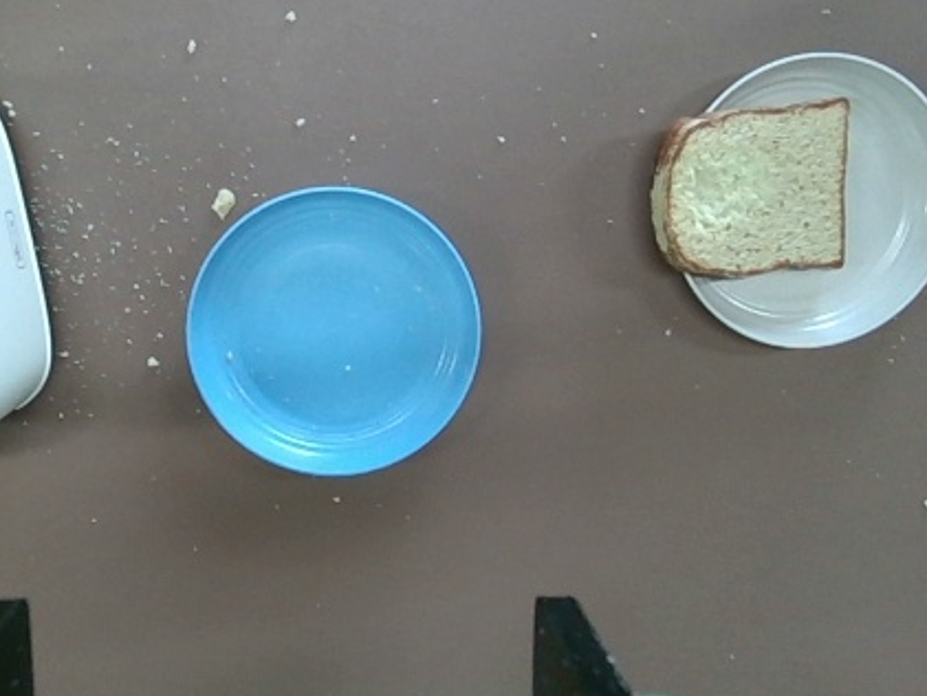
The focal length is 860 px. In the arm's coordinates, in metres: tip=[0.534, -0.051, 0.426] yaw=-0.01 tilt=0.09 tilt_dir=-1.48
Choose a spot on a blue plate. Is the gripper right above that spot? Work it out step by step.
Blue plate: at (335, 307)
Going straight down, the gripper lands at: (319, 275)
Error right in the image: about 0.011 m
Error up in the image: about -0.023 m
Image right, in the arm's axes = (cos(yaw), sin(yaw)) = (cos(-0.01), sin(-0.01)) = (1.000, -0.010)
Image up, in the arm's axes = (-sin(yaw), cos(yaw)) = (0.010, 1.000)
Move = error right * image right + error up * image up = 0.011 * (1.000, -0.010) + (-0.023) * (0.010, 1.000) = (0.011, -0.023) m
Target = tip + move = (0.534, -0.051) + (0.011, -0.023) = (0.545, -0.074) m
Length of the move = sqrt(0.011^2 + (-0.023)^2) = 0.025 m
Lined up (within 0.02 m)? 0.025 >= 0.02, so no
